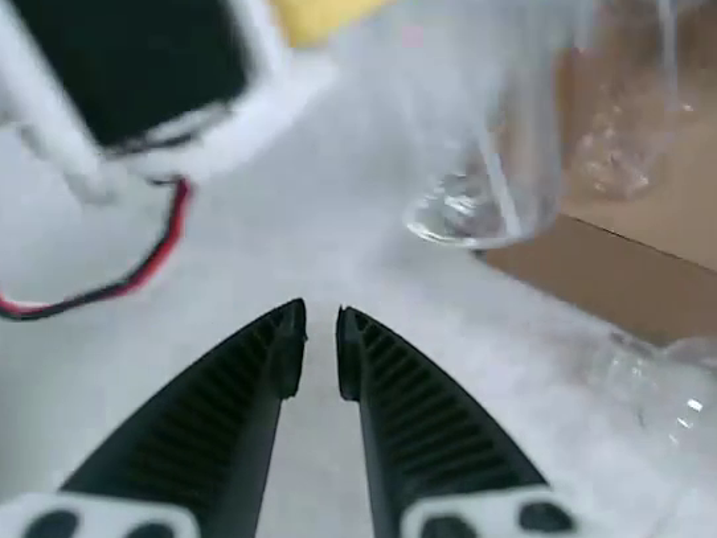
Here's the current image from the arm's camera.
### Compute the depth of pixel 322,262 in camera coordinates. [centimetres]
28.5 cm

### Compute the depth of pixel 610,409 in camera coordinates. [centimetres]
21.5 cm

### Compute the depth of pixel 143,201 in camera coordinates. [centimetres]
34.1 cm

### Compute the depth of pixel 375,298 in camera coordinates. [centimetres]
26.6 cm

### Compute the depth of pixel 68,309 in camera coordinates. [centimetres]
29.6 cm

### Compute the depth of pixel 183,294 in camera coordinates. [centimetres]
28.9 cm

